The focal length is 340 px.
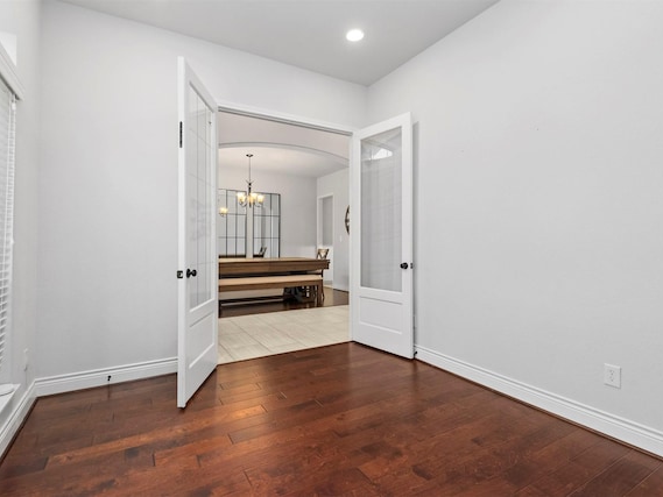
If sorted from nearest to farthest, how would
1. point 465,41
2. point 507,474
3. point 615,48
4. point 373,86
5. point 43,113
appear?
point 507,474 → point 615,48 → point 43,113 → point 465,41 → point 373,86

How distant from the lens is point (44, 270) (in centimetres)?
234

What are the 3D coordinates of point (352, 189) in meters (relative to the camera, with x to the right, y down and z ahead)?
(0.23, -0.65, 3.77)

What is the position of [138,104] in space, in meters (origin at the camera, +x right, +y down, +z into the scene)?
(-1.49, -1.11, 2.61)

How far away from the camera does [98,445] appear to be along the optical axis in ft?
5.75

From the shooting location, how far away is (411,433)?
1906mm

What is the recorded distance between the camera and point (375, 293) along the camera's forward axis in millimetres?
3447

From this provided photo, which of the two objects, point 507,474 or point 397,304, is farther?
point 397,304

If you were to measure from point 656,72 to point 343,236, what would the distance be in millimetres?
6759

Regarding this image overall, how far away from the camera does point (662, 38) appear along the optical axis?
176 cm

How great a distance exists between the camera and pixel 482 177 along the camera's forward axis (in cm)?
263

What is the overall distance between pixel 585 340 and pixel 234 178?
26.1 ft

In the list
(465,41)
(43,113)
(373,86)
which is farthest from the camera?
(373,86)

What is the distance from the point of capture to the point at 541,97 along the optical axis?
227 centimetres

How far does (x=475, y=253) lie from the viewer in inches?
105

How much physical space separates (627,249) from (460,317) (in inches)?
47.5

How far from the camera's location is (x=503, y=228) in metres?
2.49

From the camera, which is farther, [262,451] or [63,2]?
[63,2]

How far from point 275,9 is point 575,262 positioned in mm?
2675

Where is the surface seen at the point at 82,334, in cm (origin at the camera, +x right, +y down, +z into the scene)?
(-181, 62, 244)

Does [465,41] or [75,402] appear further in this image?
[465,41]

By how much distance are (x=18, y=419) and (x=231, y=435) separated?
1225 mm

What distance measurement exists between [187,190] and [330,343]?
218 cm
